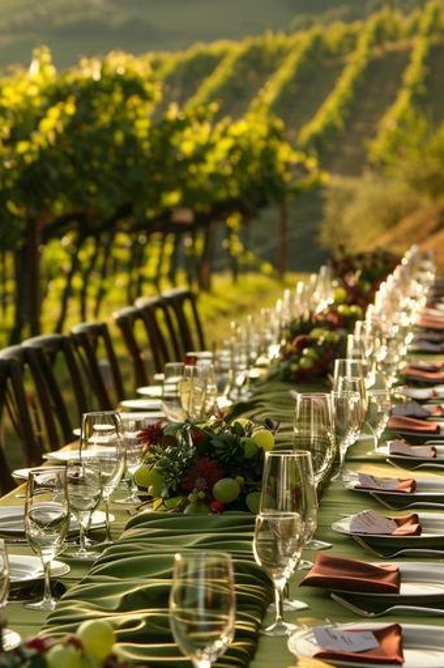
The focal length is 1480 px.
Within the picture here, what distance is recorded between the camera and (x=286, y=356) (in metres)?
5.25

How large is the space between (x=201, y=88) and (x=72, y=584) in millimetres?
48879

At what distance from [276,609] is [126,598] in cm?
25

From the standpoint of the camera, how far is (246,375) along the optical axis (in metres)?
5.07

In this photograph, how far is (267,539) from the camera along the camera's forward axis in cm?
214

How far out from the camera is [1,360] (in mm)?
4753

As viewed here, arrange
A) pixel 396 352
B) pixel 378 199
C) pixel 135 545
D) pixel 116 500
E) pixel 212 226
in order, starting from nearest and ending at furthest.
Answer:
pixel 135 545
pixel 116 500
pixel 396 352
pixel 212 226
pixel 378 199

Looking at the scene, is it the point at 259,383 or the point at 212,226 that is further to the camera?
the point at 212,226

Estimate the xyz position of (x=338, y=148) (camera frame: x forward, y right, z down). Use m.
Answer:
(44.81, 3.53, -5.60)

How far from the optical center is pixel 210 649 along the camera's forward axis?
1787mm

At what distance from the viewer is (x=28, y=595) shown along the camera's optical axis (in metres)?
2.62

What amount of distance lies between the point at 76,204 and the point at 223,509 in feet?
31.2

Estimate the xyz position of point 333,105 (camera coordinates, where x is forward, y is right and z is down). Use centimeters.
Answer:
(4327, 326, -667)

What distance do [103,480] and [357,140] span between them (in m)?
43.0

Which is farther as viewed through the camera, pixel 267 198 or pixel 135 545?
pixel 267 198

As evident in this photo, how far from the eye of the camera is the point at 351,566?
2567mm

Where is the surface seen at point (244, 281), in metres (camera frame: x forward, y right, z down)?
(20.46, 0.32, -0.72)

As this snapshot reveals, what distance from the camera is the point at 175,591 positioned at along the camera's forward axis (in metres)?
1.75

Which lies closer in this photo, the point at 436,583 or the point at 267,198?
the point at 436,583

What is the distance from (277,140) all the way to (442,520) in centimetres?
1529

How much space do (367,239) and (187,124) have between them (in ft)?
31.1

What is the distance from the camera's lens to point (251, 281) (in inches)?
807

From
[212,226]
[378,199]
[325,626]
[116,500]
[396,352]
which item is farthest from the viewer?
[378,199]
